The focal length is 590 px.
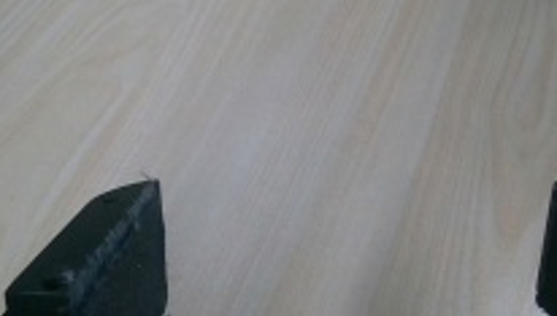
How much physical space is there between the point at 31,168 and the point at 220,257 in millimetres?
84

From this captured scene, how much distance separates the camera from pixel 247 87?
0.24 m

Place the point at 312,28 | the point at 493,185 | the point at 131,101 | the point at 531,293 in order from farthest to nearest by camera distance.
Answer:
the point at 312,28
the point at 131,101
the point at 493,185
the point at 531,293

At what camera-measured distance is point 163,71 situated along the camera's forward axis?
0.825 ft

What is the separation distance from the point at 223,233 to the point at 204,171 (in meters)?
0.03

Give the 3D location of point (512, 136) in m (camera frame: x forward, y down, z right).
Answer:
(0.223, -0.008, 0.090)

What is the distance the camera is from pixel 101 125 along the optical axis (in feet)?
0.77

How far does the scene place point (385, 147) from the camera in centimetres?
22.3

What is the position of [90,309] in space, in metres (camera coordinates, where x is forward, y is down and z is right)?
(0.071, 0.018, -0.023)

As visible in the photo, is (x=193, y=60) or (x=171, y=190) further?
(x=193, y=60)

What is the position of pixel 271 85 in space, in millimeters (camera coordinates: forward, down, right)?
(244, -30, -2)

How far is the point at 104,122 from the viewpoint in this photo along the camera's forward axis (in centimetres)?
23.7

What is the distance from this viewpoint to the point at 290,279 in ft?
0.63

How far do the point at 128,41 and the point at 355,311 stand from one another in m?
0.16

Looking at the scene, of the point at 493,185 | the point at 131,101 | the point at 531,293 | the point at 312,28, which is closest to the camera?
the point at 531,293

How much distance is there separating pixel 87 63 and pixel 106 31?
0.02 metres

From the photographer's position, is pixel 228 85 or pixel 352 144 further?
pixel 228 85

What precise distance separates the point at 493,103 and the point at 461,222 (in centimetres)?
5.9

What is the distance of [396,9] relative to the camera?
269 mm

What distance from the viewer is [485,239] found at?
19.8 cm

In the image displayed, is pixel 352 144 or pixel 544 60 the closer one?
pixel 352 144

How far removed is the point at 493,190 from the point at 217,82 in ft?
0.39

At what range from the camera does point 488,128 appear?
226 millimetres
